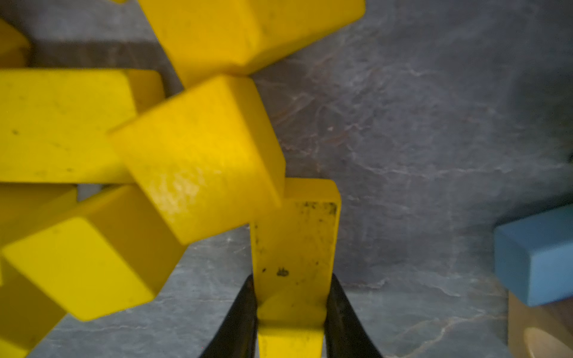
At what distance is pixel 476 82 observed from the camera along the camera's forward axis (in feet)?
0.208

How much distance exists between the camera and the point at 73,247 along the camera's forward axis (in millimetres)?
52

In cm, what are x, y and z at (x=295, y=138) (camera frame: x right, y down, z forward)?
(0.3, -1.2, 7.1)

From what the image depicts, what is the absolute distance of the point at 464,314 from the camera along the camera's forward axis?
0.340ft

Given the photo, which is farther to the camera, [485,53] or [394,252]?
[394,252]

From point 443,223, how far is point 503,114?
0.138ft

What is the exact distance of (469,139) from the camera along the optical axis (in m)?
0.070

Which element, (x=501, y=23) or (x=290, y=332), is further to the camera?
(x=290, y=332)

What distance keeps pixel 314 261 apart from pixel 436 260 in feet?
0.196

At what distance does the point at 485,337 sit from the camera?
11.0 centimetres

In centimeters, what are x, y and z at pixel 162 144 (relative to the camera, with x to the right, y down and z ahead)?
(-2.6, -0.6, 4.2)

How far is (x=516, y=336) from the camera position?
10.2 cm

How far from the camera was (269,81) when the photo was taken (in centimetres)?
6.4

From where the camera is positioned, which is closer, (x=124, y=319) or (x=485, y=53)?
(x=485, y=53)

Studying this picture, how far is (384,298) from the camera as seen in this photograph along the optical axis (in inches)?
3.95

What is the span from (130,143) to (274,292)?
0.070 m

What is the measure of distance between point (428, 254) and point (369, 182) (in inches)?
1.81

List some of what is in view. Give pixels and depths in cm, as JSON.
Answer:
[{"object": "bar", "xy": [294, 241], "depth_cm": 7.2}, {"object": "cube", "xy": [198, 161], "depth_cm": 4.3}]
